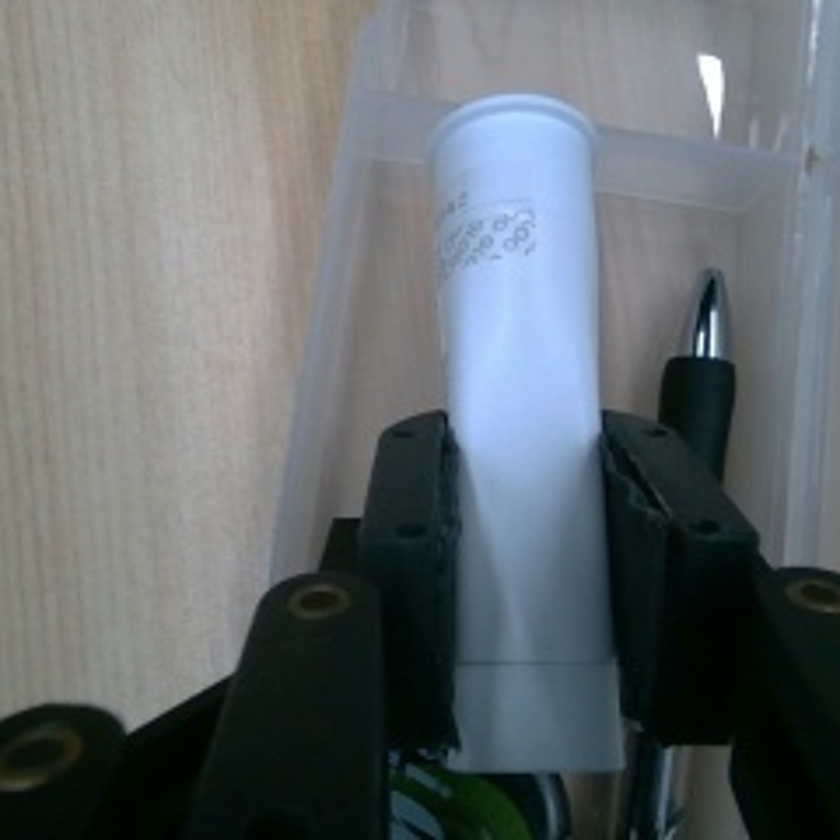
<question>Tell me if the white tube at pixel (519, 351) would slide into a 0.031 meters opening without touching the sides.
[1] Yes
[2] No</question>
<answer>[1]</answer>
